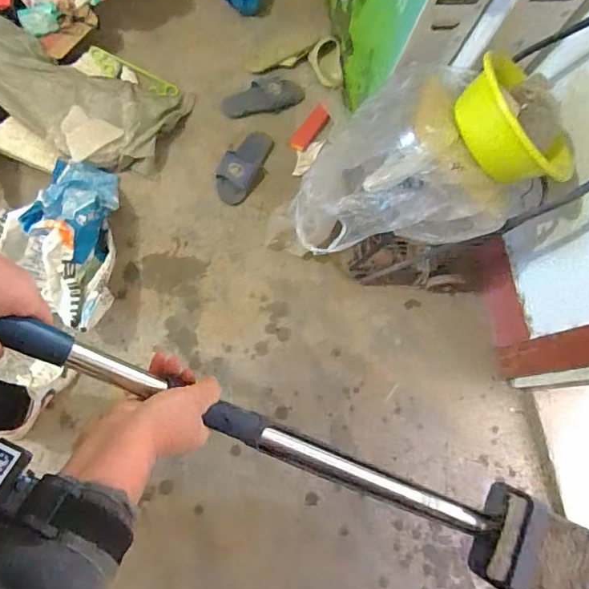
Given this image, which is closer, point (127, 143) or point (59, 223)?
point (59, 223)

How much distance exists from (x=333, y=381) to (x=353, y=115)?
0.72 m

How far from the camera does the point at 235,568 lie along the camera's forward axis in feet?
4.04

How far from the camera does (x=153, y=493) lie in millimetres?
1200

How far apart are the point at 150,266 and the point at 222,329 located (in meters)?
0.30

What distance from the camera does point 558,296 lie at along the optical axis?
1.24 m

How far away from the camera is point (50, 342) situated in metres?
0.40

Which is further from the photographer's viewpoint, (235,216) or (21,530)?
(235,216)

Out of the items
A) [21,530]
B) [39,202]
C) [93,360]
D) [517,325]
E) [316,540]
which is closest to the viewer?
[21,530]

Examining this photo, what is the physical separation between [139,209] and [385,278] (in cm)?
78.5

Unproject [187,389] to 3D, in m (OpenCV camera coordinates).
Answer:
(-0.103, 0.089, 0.445)

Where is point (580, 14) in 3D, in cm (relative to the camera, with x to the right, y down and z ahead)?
(57.2, -57.3, 100.2)

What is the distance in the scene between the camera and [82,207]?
1.15 metres

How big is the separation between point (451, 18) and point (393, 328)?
81.0 centimetres

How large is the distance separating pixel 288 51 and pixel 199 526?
154.0cm

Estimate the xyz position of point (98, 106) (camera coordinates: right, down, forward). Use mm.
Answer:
(-623, -595, 1386)

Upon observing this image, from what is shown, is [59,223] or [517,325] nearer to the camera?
[59,223]

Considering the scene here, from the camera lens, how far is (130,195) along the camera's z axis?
1.43 metres

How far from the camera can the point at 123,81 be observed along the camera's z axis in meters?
1.50

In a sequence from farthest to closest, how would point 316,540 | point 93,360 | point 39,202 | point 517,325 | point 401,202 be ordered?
point 517,325, point 316,540, point 39,202, point 401,202, point 93,360

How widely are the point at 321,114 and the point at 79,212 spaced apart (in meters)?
0.88

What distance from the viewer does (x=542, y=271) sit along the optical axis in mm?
1274

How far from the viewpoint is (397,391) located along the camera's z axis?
1.41 metres
